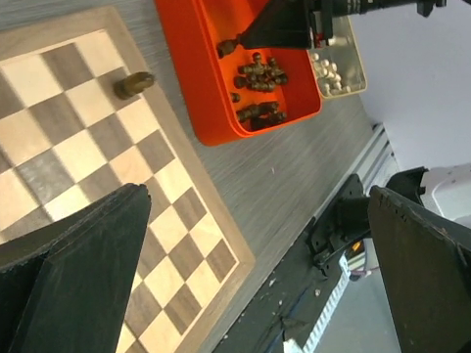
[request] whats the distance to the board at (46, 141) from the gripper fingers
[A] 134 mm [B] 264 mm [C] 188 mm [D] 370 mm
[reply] C
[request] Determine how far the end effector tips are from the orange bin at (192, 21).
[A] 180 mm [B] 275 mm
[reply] B
